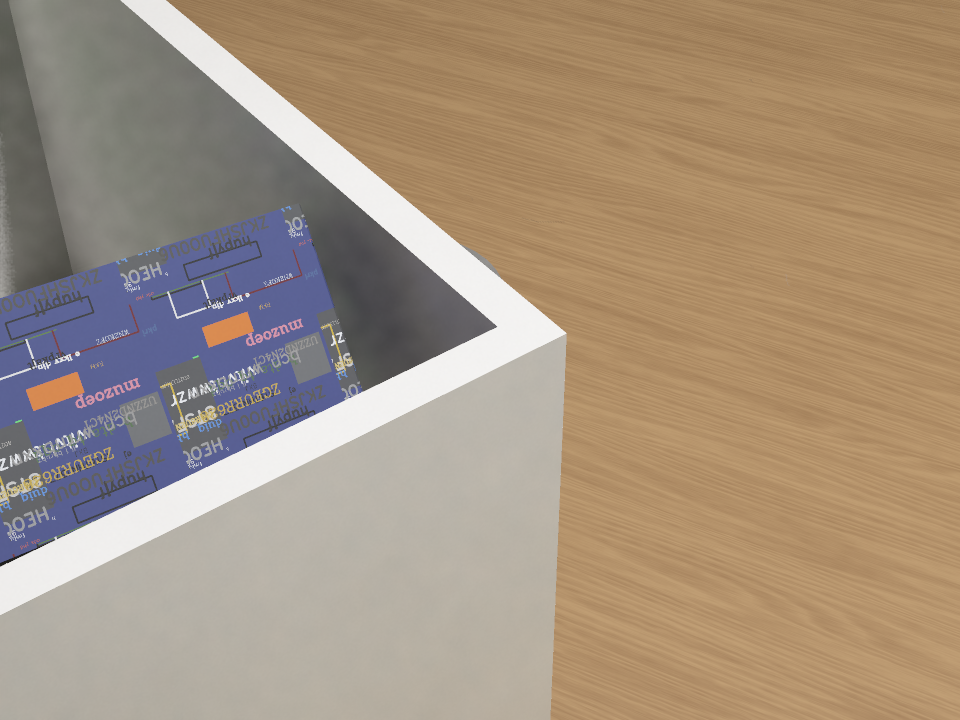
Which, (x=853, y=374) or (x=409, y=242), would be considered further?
(x=853, y=374)

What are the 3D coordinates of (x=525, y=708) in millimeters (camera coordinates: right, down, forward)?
(16, 122, 524)

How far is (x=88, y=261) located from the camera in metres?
0.754

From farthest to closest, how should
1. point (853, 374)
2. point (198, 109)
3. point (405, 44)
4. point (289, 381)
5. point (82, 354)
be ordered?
point (405, 44)
point (853, 374)
point (198, 109)
point (289, 381)
point (82, 354)

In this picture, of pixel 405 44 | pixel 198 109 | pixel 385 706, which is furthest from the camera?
pixel 405 44

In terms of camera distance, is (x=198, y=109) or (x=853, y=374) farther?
(x=853, y=374)

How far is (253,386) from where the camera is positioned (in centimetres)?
42.9

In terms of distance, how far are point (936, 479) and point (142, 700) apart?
41.4cm

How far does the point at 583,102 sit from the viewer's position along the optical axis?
0.922 meters

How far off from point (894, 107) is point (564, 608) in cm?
44.4

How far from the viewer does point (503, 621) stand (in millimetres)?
482

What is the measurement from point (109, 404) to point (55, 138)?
1.123 ft

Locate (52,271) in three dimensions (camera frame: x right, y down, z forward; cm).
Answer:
(-22.2, -4.6, 78.1)

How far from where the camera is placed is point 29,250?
766 millimetres

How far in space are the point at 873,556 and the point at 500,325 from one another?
0.294 m

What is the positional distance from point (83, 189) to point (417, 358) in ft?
0.982

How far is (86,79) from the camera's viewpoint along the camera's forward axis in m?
0.637

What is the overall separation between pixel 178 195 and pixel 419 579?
0.754 feet

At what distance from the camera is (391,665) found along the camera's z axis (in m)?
0.457

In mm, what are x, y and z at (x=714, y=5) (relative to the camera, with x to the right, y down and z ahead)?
(158, -239, 1012)

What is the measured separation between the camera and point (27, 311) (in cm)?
39.8

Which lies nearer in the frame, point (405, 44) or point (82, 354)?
point (82, 354)

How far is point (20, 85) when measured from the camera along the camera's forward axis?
712 mm
